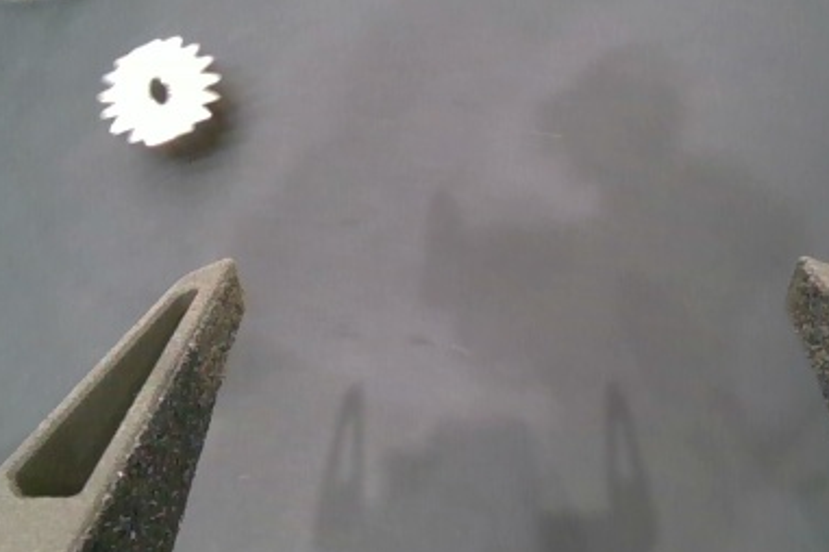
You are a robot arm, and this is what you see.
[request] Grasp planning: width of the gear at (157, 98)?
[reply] 45 mm
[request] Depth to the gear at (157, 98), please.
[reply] 283 mm
